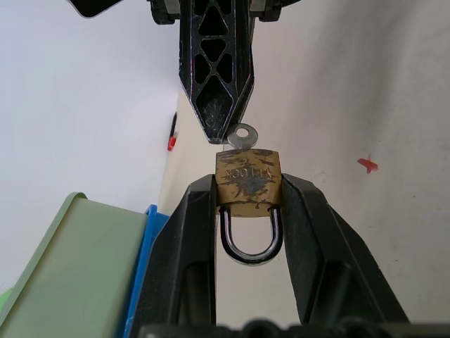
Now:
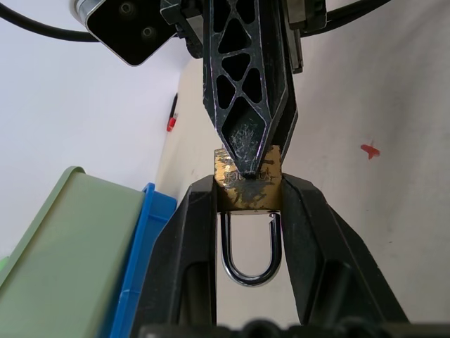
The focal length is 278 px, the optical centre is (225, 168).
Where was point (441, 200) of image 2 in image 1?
[445, 214]
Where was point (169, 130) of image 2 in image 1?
[169, 150]
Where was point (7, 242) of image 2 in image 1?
[11, 273]
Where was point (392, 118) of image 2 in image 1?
[388, 131]
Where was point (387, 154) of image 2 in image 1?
[385, 168]
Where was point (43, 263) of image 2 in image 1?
[47, 294]
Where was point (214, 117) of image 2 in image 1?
moved
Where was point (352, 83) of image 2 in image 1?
[345, 97]
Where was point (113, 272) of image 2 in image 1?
[118, 299]
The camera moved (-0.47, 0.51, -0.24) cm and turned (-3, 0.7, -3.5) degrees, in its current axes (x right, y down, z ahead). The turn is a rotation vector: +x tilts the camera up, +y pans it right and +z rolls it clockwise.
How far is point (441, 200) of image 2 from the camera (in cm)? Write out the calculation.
Match in image 1: (445, 214)
Lens distortion: too large to triangulate
Depth ≈ 12.1 cm
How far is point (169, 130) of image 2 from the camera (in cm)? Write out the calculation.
Match in image 1: (169, 150)
Lens distortion: small
With the camera's turn undone = (169, 150) rotated by (3, -0.7, 3.5) degrees = (167, 132)
Shift in x = 167 − 169 = -2 px, too small to triangulate
Depth ≈ 77.4 cm
